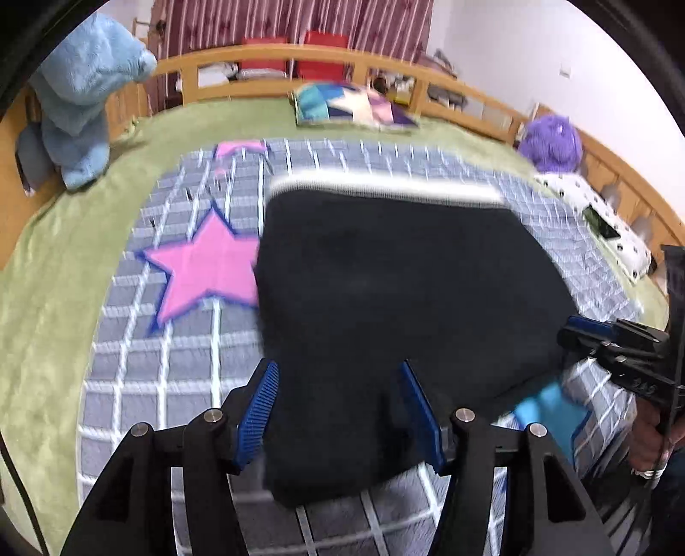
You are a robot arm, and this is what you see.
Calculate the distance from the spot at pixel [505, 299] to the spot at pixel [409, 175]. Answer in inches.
11.7
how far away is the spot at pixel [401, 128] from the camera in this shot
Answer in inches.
25.9
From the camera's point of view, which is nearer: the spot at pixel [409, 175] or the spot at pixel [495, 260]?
spot at pixel [495, 260]
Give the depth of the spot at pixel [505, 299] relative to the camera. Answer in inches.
8.8
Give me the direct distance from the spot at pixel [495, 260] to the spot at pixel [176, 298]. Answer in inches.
12.5
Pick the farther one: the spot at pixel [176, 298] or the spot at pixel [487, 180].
spot at pixel [487, 180]
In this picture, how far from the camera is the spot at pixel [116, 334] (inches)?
6.7
